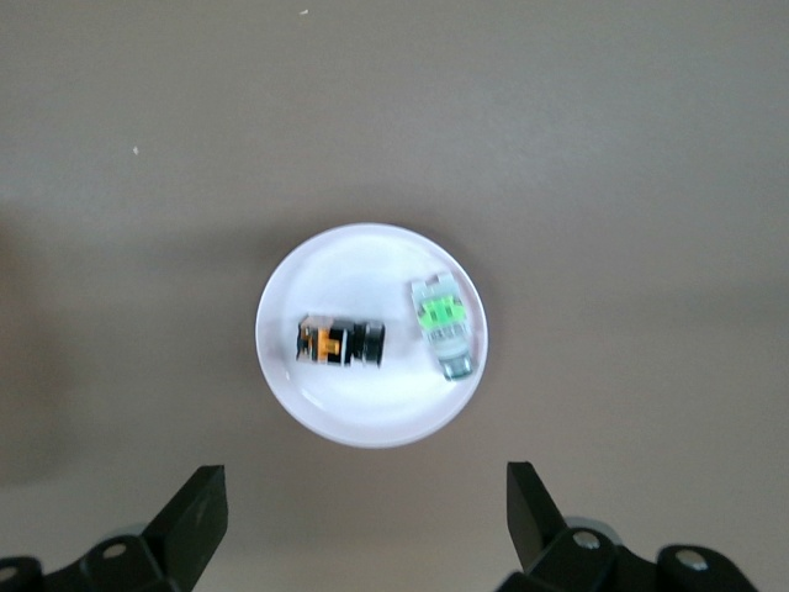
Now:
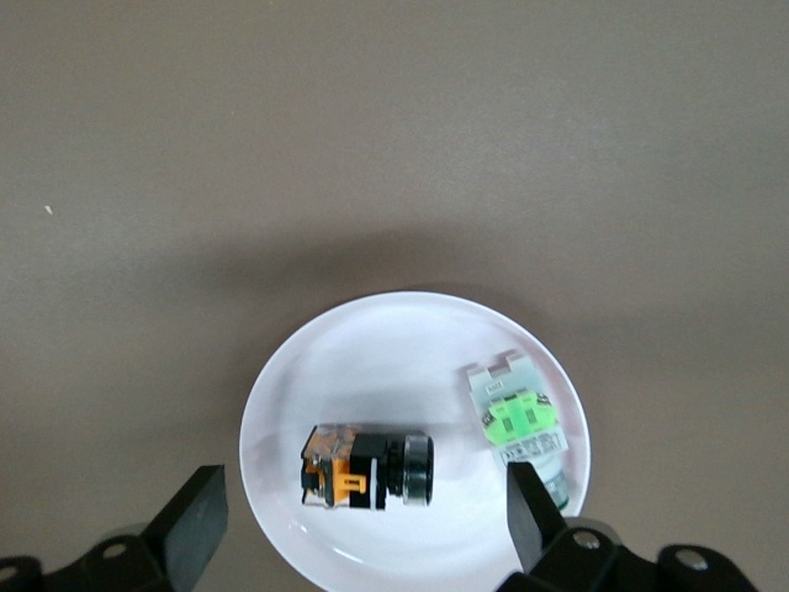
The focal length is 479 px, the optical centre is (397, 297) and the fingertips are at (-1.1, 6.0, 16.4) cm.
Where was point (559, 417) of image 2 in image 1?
[468, 316]
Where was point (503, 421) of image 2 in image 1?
[431, 313]
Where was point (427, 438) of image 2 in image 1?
[381, 325]
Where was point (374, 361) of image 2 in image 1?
[350, 273]
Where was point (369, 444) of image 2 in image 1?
[343, 323]
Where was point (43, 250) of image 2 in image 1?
[129, 179]
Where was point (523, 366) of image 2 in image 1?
[447, 280]
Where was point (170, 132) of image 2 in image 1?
[224, 105]
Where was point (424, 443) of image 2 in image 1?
[379, 327]
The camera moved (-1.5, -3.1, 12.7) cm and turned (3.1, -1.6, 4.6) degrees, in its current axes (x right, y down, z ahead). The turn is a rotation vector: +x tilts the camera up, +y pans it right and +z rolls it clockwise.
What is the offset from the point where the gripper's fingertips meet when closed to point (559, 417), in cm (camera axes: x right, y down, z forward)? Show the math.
Match in image 1: (468, 316)
Lens distortion: small
Corrected for the turn = (468, 316) rotated by (-3.1, 1.6, -4.6) degrees = (484, 336)
Disparity in y = 336 - 417 = -81 px
Pixels from centre = 336 - 297 = 39 px
Depth = (focal length * move down - pixels from centre * move ahead) / disparity = (479 * (-3.1) - 39 * 12.7) / (-81) = (-1484.9 - 495.3) / (-81) = -1980.2 / (-81) = 24.4 cm
Right of the camera = (x - centre x) * depth / focal length = (559 - 397) * 24.4 / 479 = 8.3 cm
Down from the camera = (y - centre y) * depth / focal length = (417 - 297) * 24.4 / 479 = 6.1 cm
Offset = (right, down, depth) - fingertips = (8.3, 6.1, 24.4) - (-1.1, 6.0, 16.4) = (9.4, 0.1, 8.0) cm
Is that point where the fingertips would close? no
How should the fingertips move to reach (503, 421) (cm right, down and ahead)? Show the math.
Match in image 1: (431, 313)
Lens distortion: small
Corrected for the turn = (431, 313) rotated by (-3.1, 1.6, -4.6) degrees = (447, 336)
Disparity in y = 336 - 421 = -85 px
Pixels from centre = 336 - 297 = 39 px
Depth = (focal length * move down - pixels from centre * move ahead) / disparity = (479 * (-3.1) - 39 * 12.7) / (-85) = (-1484.9 - 495.3) / (-85) = -1980.2 / (-85) = 23.3 cm
Right of the camera = (x - centre x) * depth / focal length = (503 - 397) * 23.3 / 479 = 5.2 cm
Down from the camera = (y - centre y) * depth / focal length = (421 - 297) * 23.3 / 479 = 6.0 cm
Offset = (right, down, depth) - fingertips = (5.2, 6.0, 23.3) - (-1.1, 6.0, 16.4) = (6.3, 0.0, 6.9) cm
Is that point where the fingertips would close? no
